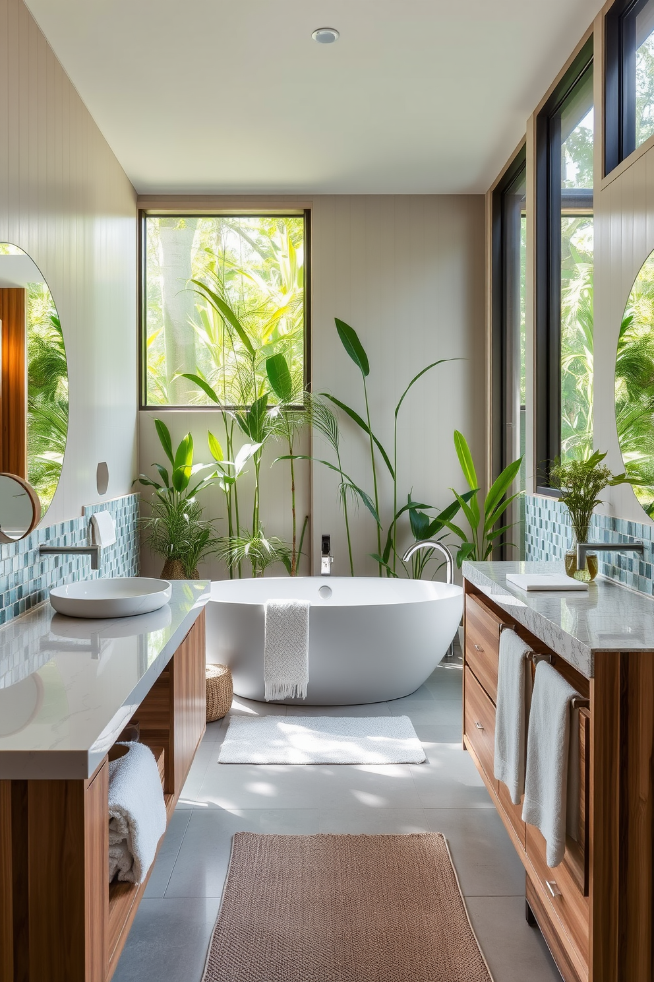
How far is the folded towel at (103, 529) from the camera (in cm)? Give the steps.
Endpoints: (103, 510), (103, 548)
True span ≈ 14.9 cm
Apparent span = 548 − 510 = 38 px
Focal length ≈ 770 px
Depth = focal length × true span ÷ apparent span = 770 × 14.9 ÷ 38 = 301.9 cm
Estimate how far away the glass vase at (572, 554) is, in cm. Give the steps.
Endpoints: (573, 533), (573, 578)
True span ≈ 13.9 cm
Apparent span = 578 − 533 = 45 px
Depth = focal length × true span ÷ apparent span = 770 × 13.9 ÷ 45 = 237.8 cm
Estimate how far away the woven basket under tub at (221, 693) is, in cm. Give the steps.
Endpoints: (216, 663), (217, 720)
True span ≈ 26.0 cm
Apparent span = √((217 − 216)² + (720 − 663)²) = 57 px
Depth = focal length × true span ÷ apparent span = 770 × 26.0 ÷ 57 = 351.2 cm
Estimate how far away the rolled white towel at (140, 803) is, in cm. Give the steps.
Endpoints: (136, 742), (136, 883)
True span ≈ 28.8 cm
Apparent span = 883 − 742 = 141 px
Depth = focal length × true span ÷ apparent span = 770 × 28.8 ÷ 141 = 157.3 cm
